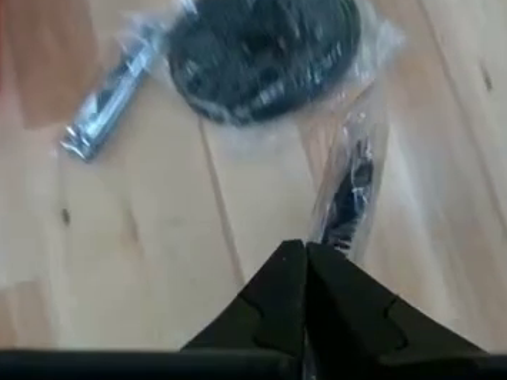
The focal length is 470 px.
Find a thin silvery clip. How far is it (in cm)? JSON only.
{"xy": [106, 103], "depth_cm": 22.6}
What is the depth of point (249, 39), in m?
0.224
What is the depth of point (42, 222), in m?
0.227
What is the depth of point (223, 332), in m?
0.064
